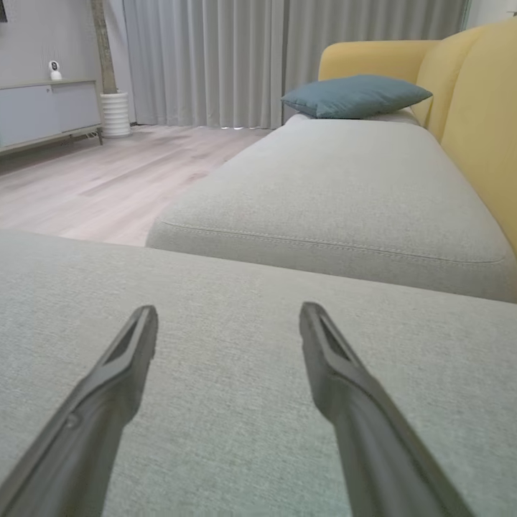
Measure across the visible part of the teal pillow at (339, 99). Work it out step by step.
True span ≈ 50.5 cm
Edge pixels: (293, 107), (419, 87)
Span in the image = √((419 - 293)² + (107 - 87)²) = 128 px
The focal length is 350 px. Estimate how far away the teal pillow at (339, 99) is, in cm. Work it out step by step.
Depth = focal length × true span / span in the image = 350 × 50.5 / 128 = 138.1 cm
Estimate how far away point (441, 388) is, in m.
0.20
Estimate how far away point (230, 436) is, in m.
0.18
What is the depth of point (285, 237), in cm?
51.0
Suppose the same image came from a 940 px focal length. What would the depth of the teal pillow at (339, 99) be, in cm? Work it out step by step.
Depth = focal length × true span / span in the image = 940 × 50.5 / 128 = 370.9 cm
